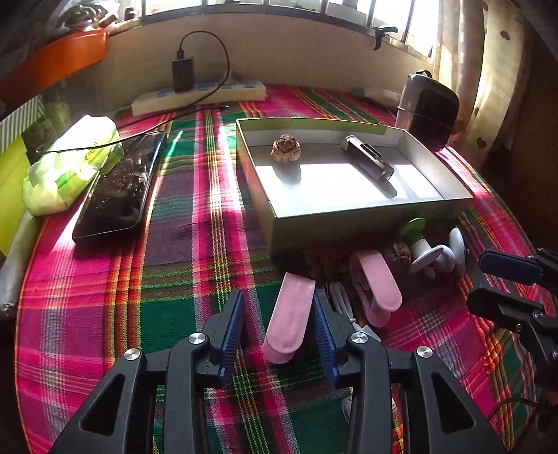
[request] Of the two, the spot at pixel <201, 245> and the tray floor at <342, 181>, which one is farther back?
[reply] the tray floor at <342, 181>
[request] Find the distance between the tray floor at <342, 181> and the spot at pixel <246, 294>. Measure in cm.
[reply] about 14.6 centimetres
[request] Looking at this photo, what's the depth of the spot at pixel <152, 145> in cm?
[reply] about 21.3 centimetres
